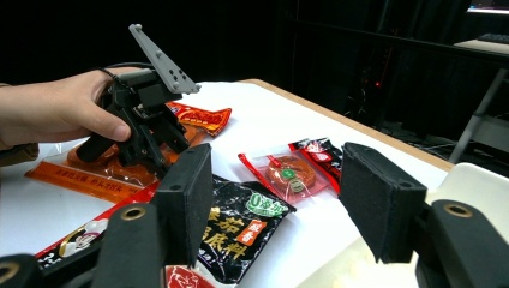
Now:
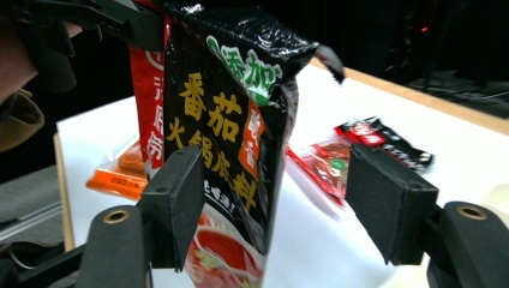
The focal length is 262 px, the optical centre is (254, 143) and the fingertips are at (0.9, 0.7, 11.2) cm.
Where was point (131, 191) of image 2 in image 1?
[77, 184]
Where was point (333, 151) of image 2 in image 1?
[284, 162]
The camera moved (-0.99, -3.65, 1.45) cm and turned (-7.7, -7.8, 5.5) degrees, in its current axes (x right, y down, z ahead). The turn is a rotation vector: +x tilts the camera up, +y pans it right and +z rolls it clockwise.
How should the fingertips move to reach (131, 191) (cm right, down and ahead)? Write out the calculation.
Same point in image 1: (77, 184)
Lens distortion: small
Corrected for the turn = (77, 184) rotated by (7.7, 7.8, -5.5) degrees = (130, 160)
Disparity in y = 160 − 191 = -31 px
Pixels from centre = 160 − 143 = 17 px
Depth = (focal length × move down − pixels from centre × move ahead) ÷ disparity = (262 × (-3.65) − 17 × 1.45) ÷ (-31) = (-956.3 − 24.65) ÷ (-31) = -980.95 ÷ (-31) = 31.6 cm
Right of the camera = (x − centre x) × depth ÷ focal length = (131 − 254) × 31.6 ÷ 262 = -14.8 cm
Down from the camera = (y − centre y) × depth ÷ focal length = (191 − 143) × 31.6 ÷ 262 = 5.8 cm
From the fingertips = (right, down, depth) − fingertips = (-14.8, 5.8, 31.6) − (0.9, 0.7, 11.2) = (-15.7, 5.1, 20.4) cm
Would the fingertips close on that exact spot? no
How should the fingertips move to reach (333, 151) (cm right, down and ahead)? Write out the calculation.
Same point in image 1: (284, 162)
Lens distortion: small
Corrected for the turn = (284, 162) rotated by (7.7, 7.8, -5.5) degrees = (321, 122)
Disparity in y = 122 − 151 = -29 px
Pixels from centre = 122 − 143 = -21 px
Depth = (focal length × move down − pixels from centre × move ahead) ÷ disparity = (262 × (-3.65) − (-21) × 1.45) ÷ (-29) = (-956.3 − (-30.45)) ÷ (-29) = -925.85 ÷ (-29) = 31.9 cm
Right of the camera = (x − centre x) × depth ÷ focal length = (333 − 254) × 31.9 ÷ 262 = 9.6 cm
Down from the camera = (y − centre y) × depth ÷ focal length = (151 − 143) × 31.9 ÷ 262 = 1.0 cm
From the fingertips = (right, down, depth) − fingertips = (9.6, 1.0, 31.9) − (0.9, 0.7, 11.2) = (8.7, 0.3, 20.7) cm
Would the fingertips close on that exact spot? no
